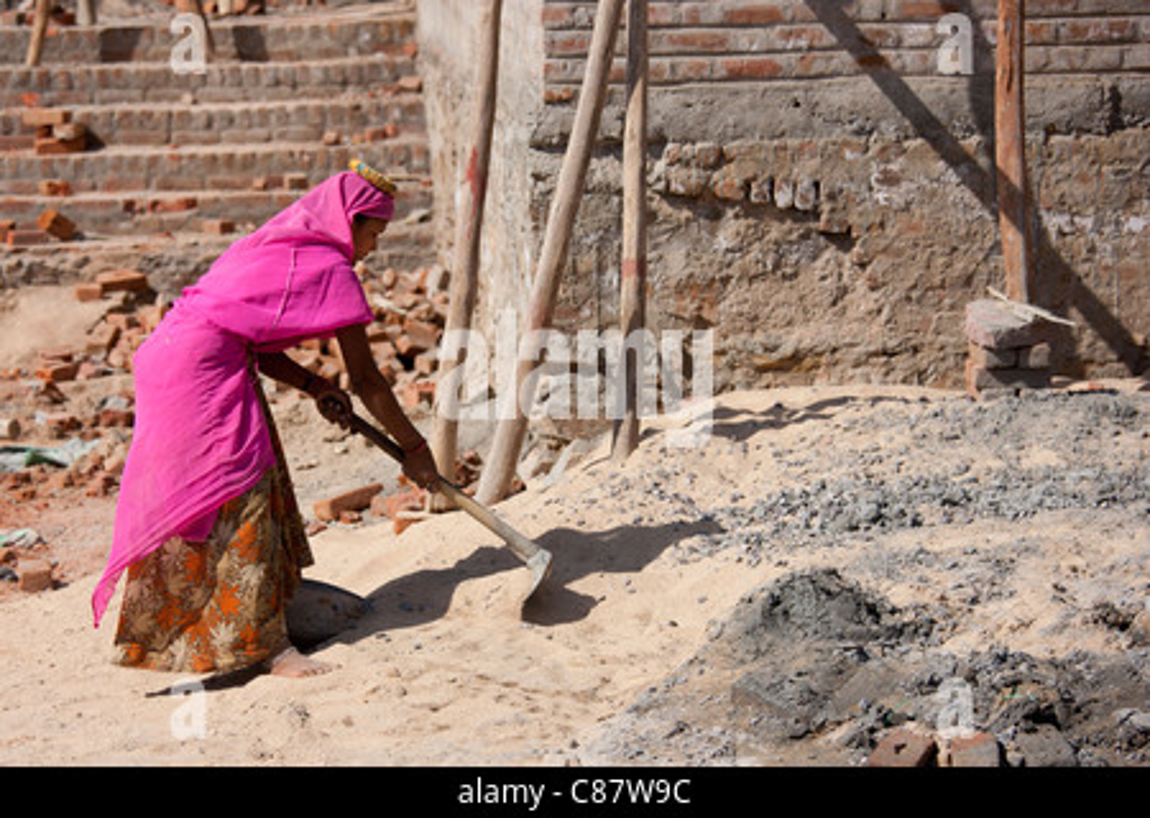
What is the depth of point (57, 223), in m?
10.277
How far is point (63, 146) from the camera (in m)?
10.836
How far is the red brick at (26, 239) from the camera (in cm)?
1022.7
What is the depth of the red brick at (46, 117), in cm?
1098.4
